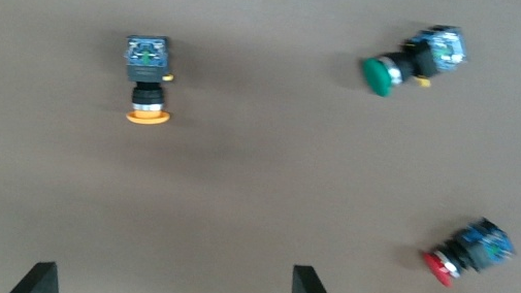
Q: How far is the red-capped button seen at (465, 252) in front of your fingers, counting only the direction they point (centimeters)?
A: About 23.7 centimeters along the axis.
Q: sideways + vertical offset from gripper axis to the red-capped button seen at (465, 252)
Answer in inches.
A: Go 11.3 inches right and 3.9 inches down.
